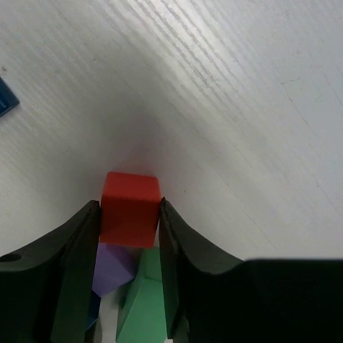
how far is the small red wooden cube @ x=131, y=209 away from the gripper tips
0.9cm

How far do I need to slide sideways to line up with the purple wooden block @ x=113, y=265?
1.1cm left

